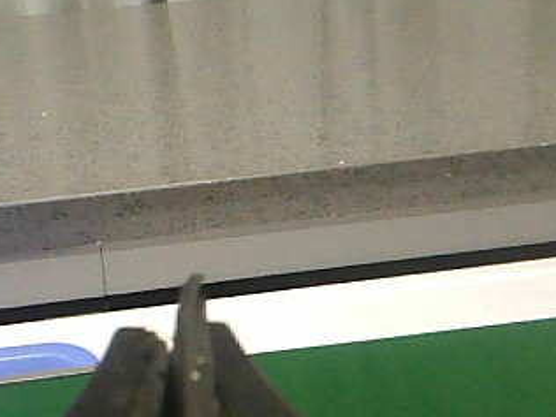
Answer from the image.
Taking depth into account, the surface at (312, 312) and the surface at (13, 14) are 0.731 m apart.
The surface at (13, 14) sits 1.145 m from the camera.
From where the picture was taken, the surface at (312, 312) is about 0.625 m away.
The surface at (58, 199) and the surface at (549, 375) differ in depth, and the closer of them is the surface at (549, 375).
In this image, the depth of the surface at (138, 389) is roughly 0.093 m.
Looking at the surface at (544, 370) and the surface at (270, 387), what sits nearer the lens is the surface at (270, 387).
